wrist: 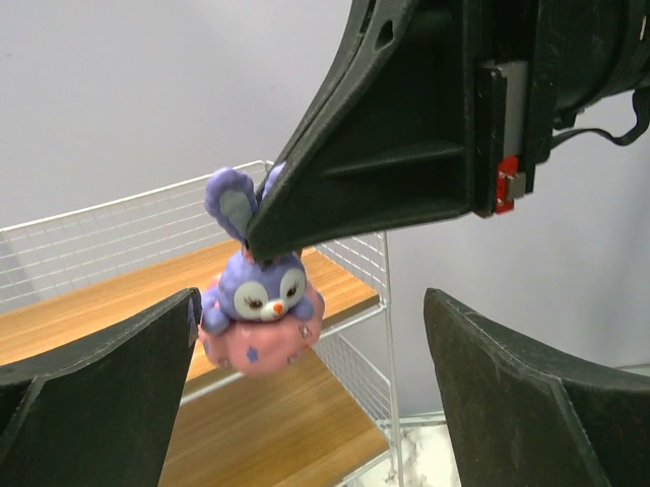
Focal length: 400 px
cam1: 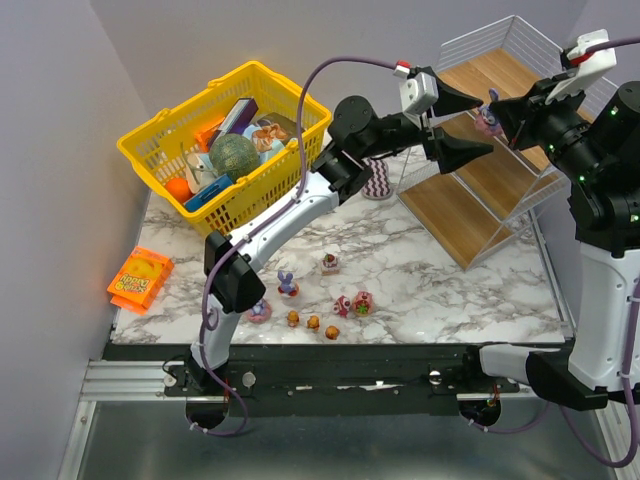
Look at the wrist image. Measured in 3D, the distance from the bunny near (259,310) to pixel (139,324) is 49mm.
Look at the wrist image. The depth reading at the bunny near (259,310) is 148mm.
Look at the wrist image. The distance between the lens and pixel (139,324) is 106mm.
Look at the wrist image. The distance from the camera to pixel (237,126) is 541mm.
